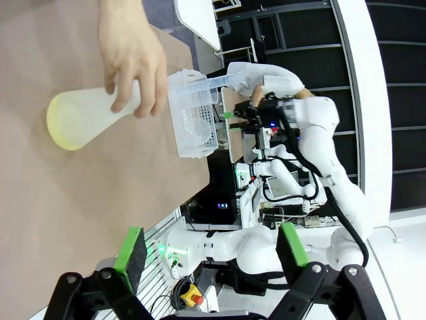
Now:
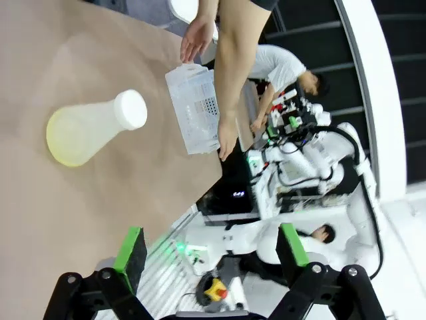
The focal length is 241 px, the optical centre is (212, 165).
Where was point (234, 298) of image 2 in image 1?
[209, 305]
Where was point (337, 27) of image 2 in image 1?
[337, 47]
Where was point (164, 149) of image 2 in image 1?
[156, 149]
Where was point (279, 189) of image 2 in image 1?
[263, 204]
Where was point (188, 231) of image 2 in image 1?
[171, 233]
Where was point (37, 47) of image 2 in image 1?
[49, 32]
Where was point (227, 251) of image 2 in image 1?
[206, 258]
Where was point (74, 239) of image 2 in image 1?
[61, 224]
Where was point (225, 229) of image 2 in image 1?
[207, 236]
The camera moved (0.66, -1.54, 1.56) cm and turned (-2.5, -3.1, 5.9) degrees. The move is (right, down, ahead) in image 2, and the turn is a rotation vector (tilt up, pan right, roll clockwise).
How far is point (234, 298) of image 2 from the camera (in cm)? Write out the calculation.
Match in image 1: (209, 305)
Lens distortion: too large to triangulate
Estimated depth ≈ 107.0 cm
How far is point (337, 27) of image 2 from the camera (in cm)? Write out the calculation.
Match in image 1: (337, 47)
Lens distortion: too large to triangulate
Estimated depth ≈ 363.9 cm
